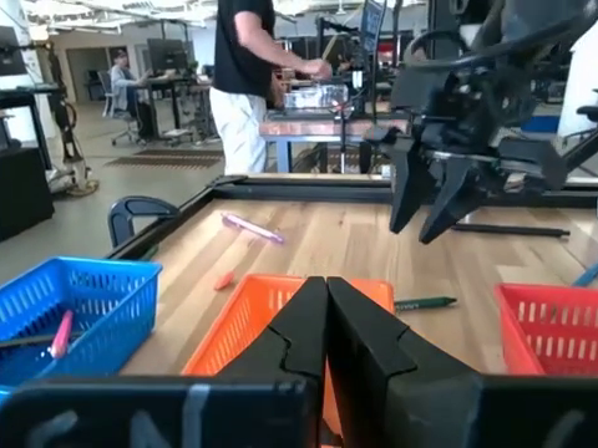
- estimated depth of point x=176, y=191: 142.4 in
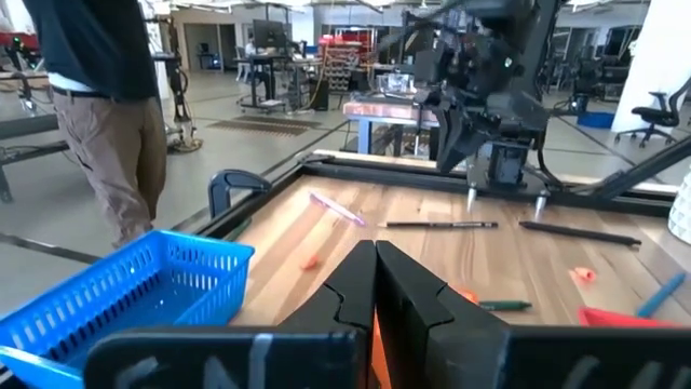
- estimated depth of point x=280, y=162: 133.2 in
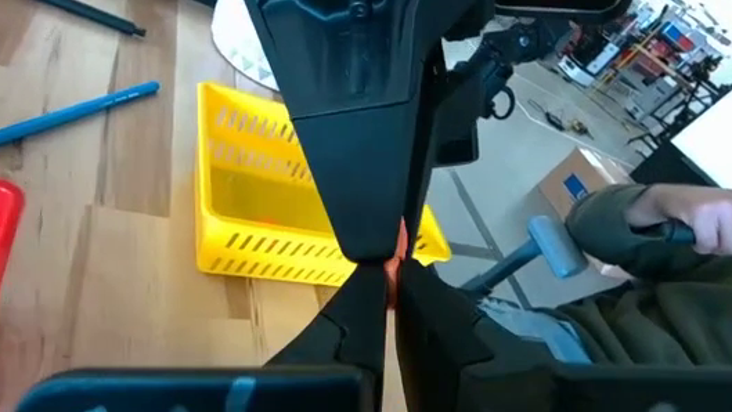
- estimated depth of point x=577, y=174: 108.5 in
